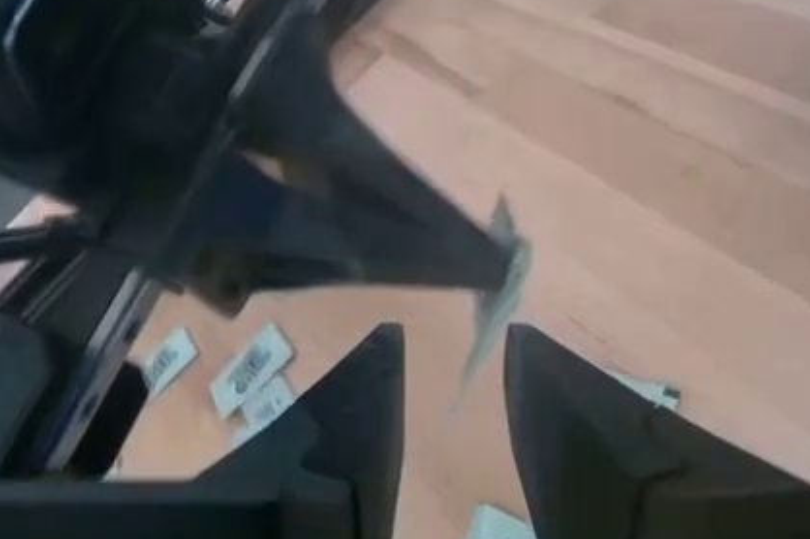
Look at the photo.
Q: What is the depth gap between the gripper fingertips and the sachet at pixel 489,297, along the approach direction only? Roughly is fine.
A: 5 centimetres
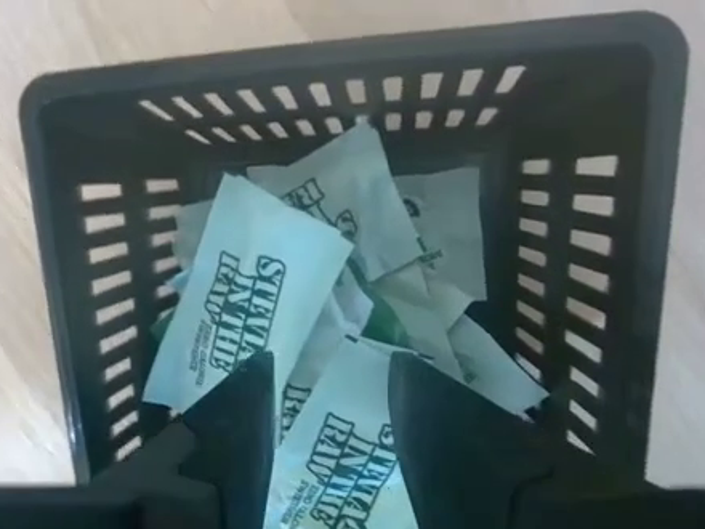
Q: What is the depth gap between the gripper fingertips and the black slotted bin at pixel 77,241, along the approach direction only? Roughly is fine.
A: 1 centimetre
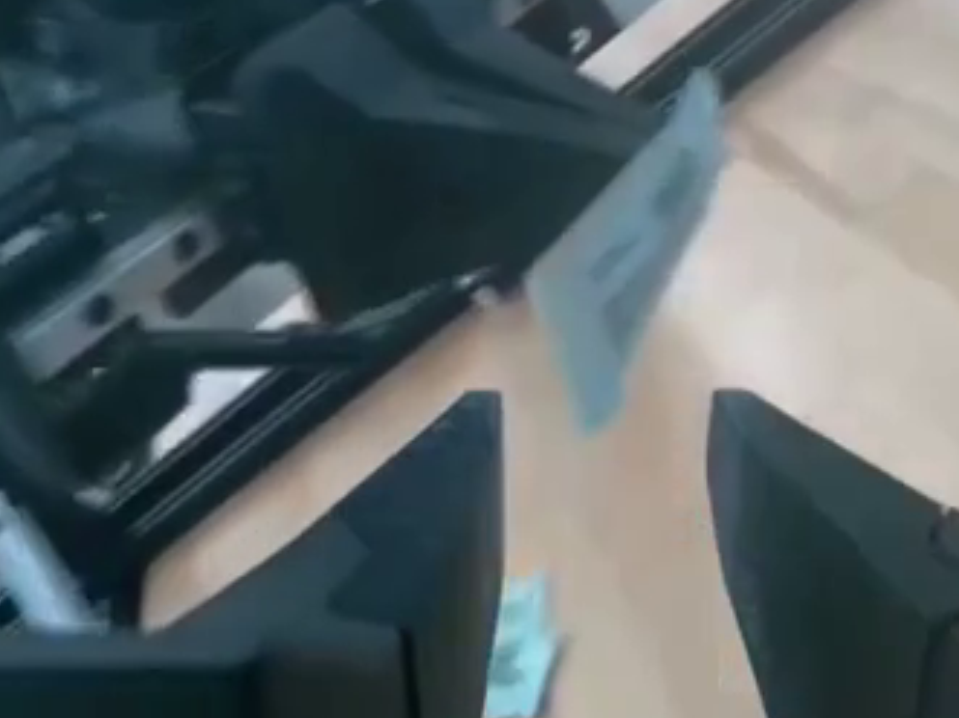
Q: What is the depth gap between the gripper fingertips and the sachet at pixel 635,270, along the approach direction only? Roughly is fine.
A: 5 centimetres
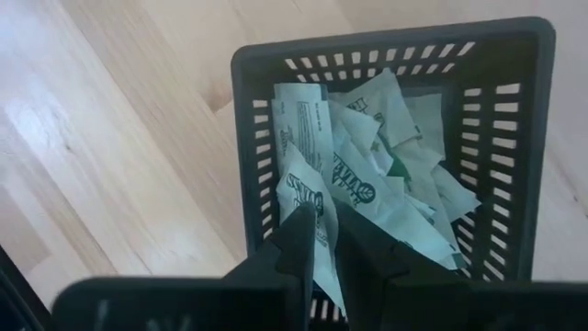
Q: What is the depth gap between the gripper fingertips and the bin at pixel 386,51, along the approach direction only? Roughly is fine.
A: 3 centimetres
